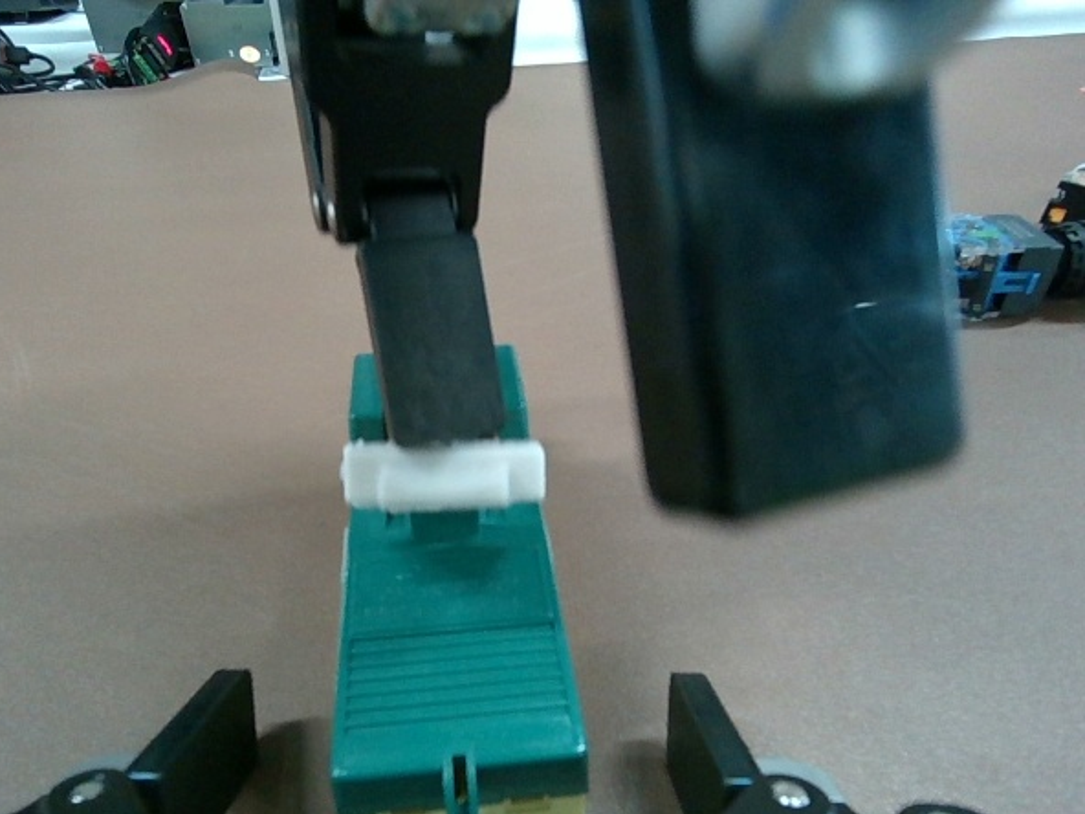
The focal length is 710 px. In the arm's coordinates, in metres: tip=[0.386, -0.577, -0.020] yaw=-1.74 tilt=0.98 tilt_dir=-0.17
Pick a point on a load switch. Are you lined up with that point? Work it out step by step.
Load switch: pixel (453, 635)
Where the gripper would land if it went straight down: (459, 716)
Gap right in the image ≈ 0.001 m
Gap up in the image ≈ -0.007 m, ignoring height (the point only appears above the landing spot because of the viewpoint)
Image right, in the arm's axes = (cos(yaw), sin(yaw)) = (cos(-1.74), sin(-1.74)) = (-0.168, -0.986)
Image up, in the arm's axes = (-sin(yaw), cos(yaw)) = (0.986, -0.168)
Move = gap right × image right + gap up × image up = 0.001 × (-0.168, -0.986) + (-0.007) × (0.986, -0.168) = (-0.007, 0.000) m
Goal = tip + move = (0.386, -0.577) + (-0.007, 0.000) = (0.379, -0.577) m
Length of the move = √((-0.007)² + 0.000²) = 0.007 m
Lined up (within 0.02 m)? 0.007 < 0.02, so yes
